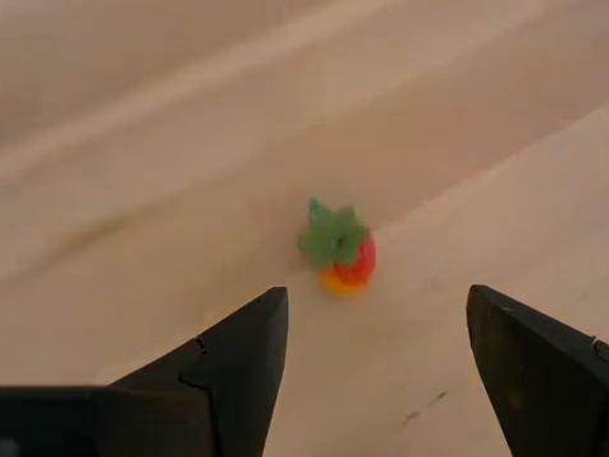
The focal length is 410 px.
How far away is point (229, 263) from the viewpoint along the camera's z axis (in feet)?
0.527

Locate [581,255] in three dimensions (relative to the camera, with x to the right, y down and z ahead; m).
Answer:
(0.121, 0.012, 0.171)

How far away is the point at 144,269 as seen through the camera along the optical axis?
158mm

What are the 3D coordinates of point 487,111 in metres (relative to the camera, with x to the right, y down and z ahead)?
(0.078, -0.050, 0.171)

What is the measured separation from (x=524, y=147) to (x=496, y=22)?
56 mm

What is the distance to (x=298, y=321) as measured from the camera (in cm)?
16.1

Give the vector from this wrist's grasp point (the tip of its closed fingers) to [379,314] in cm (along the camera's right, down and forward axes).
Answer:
(1.4, 1.4, 5.5)

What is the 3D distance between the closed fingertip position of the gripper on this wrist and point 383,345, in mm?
63

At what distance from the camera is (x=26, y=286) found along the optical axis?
155 millimetres

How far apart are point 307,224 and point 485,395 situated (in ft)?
0.337

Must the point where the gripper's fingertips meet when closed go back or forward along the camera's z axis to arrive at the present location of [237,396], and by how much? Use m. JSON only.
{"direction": "back", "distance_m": 0.034}

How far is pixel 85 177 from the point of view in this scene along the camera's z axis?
6.22 inches

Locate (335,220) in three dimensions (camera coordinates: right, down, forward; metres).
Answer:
(0.012, -0.003, 0.161)

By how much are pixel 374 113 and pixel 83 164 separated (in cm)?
11.4

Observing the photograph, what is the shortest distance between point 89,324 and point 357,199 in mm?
112

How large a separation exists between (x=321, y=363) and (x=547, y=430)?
104 millimetres

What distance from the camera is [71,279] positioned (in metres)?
0.156

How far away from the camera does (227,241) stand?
161 millimetres

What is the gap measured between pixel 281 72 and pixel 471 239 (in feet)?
0.339

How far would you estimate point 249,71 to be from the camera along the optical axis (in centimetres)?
16.4

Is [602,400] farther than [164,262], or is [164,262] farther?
[164,262]

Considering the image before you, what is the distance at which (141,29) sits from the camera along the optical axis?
0.162 m

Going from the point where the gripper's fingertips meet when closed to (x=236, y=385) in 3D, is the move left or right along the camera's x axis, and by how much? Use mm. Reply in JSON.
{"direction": "left", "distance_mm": 29}

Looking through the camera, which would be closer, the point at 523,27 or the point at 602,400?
the point at 602,400
